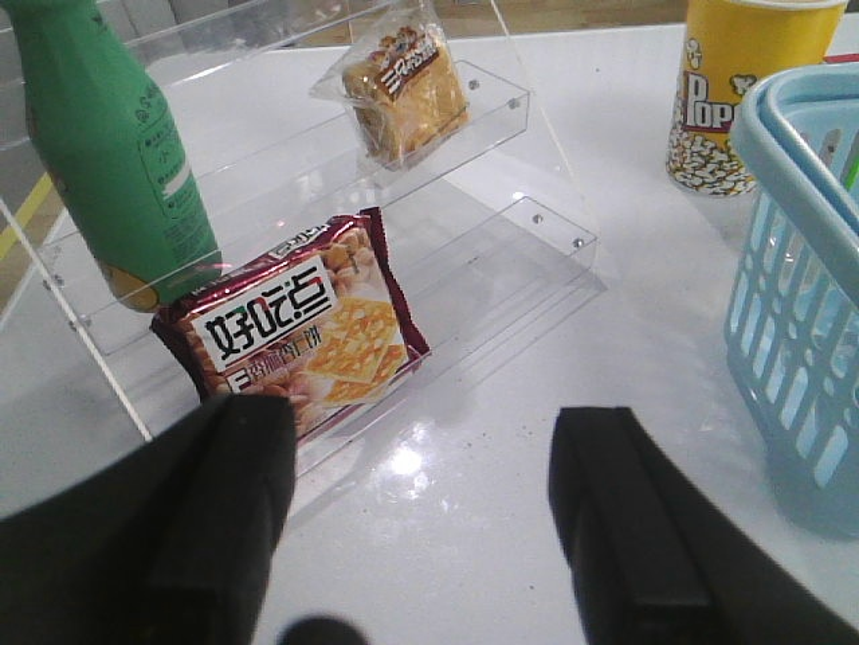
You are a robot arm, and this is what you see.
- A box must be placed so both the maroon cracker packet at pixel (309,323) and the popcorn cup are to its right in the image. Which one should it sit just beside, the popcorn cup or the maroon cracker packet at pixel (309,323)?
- The maroon cracker packet.
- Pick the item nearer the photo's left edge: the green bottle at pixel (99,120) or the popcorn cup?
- The green bottle.
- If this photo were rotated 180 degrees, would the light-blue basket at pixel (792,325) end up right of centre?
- No.
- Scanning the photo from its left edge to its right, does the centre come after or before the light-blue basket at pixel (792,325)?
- Before.
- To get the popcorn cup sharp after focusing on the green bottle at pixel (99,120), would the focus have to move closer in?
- No.
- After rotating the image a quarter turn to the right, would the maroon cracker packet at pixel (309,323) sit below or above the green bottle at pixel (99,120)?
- Below.
